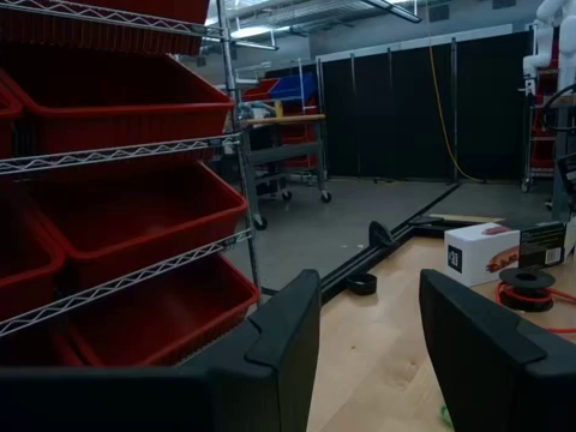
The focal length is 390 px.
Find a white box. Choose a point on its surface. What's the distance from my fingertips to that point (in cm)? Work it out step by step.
Where the fingertips would meet: pixel (375, 287), depth ≈ 11.0 cm
White box: pixel (483, 253), depth ≈ 55.7 cm
Ahead = object depth - fingertip depth = 55.7 - 11.0 = 44.7 cm
Right of the fingertips ≈ 19.5 cm
Down from the fingertips ≈ 3.0 cm
Straight-line distance = sqrt(ahead^2 + right^2 + down^2) = sqrt(44.7^2 + 19.5^2 + 3.0^2) = 48.9 cm
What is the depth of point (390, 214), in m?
3.529
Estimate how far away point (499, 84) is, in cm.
403.3
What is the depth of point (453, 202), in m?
3.460
